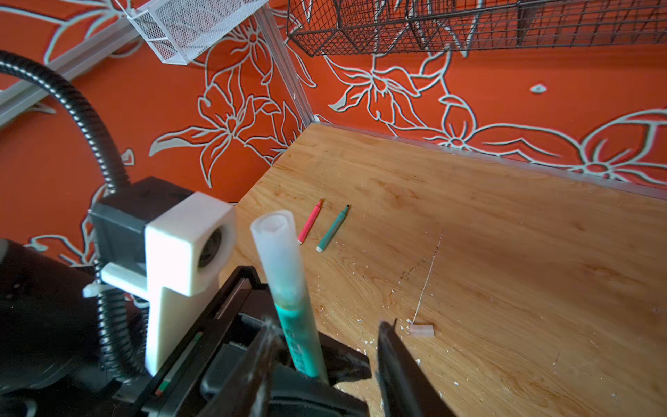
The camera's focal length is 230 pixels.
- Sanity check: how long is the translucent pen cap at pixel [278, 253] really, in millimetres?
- 38 millimetres.
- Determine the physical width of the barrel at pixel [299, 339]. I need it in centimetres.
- 1.4 centimetres.
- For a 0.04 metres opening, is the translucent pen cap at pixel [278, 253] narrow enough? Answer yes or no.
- Yes.
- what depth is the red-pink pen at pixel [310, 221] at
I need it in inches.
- 22.1 inches.
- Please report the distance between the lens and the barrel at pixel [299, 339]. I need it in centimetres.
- 10.5 centimetres.
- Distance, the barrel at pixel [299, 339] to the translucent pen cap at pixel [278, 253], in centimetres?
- 4.5 centimetres.
